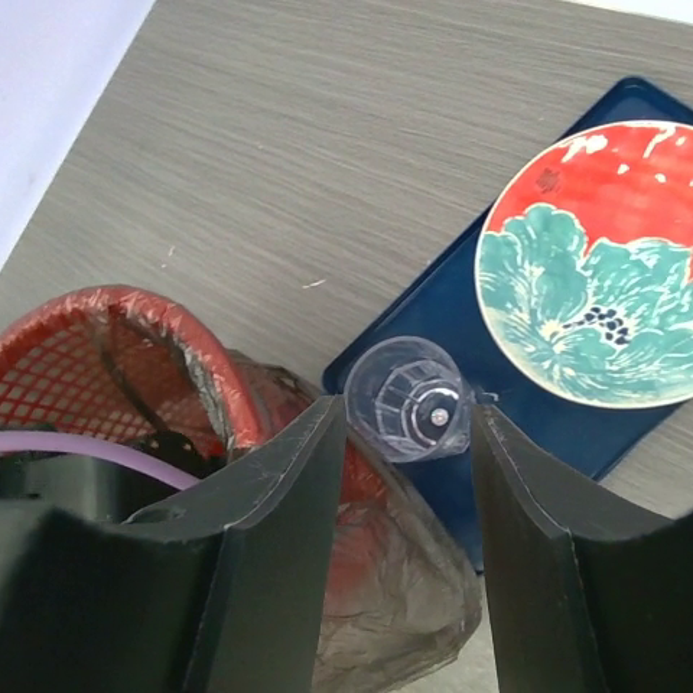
[INFO] TCP approach offset of the dark blue tray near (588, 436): 13.0 cm
